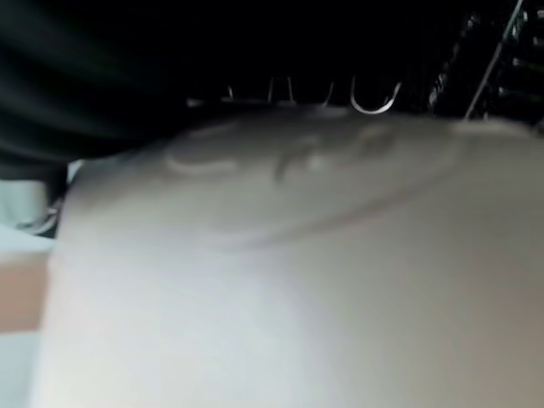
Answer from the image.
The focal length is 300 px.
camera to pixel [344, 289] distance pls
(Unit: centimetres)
9.6 centimetres, roughly.
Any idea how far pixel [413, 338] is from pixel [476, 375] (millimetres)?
~17 millimetres
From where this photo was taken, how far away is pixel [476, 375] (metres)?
About 0.080 metres from the camera.
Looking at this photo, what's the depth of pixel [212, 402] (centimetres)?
Around 8.7 centimetres.
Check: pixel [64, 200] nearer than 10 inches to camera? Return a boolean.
True
